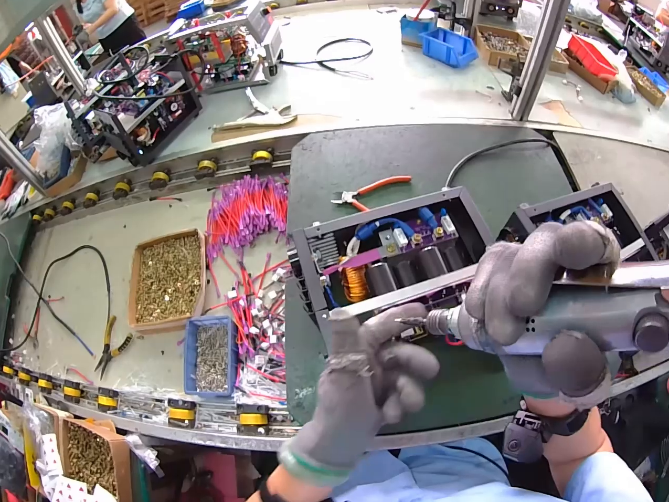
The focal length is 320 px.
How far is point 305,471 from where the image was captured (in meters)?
0.229

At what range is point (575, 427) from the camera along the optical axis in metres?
0.192

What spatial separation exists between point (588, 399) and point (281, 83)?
0.926 m

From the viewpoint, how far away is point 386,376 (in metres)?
0.274

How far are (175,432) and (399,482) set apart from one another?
371 millimetres

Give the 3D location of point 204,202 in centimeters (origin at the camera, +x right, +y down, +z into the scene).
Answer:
(-35.0, -13.1, 80.9)

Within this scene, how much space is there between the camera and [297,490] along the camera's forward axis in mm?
236

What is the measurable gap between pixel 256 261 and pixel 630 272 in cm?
62.4

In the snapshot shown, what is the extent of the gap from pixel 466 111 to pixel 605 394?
2.360 ft

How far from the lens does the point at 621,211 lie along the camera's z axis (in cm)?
36.0

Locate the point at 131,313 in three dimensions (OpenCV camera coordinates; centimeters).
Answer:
(-44.9, 13.0, 59.4)

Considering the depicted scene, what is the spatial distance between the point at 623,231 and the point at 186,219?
925mm

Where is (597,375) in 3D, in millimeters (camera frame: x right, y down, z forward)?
(119, 56, 101)

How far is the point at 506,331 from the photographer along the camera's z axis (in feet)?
0.456

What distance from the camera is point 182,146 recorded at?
741 mm

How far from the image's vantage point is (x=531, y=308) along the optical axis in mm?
125

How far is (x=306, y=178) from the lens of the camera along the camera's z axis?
24.39 inches

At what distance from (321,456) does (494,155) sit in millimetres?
634
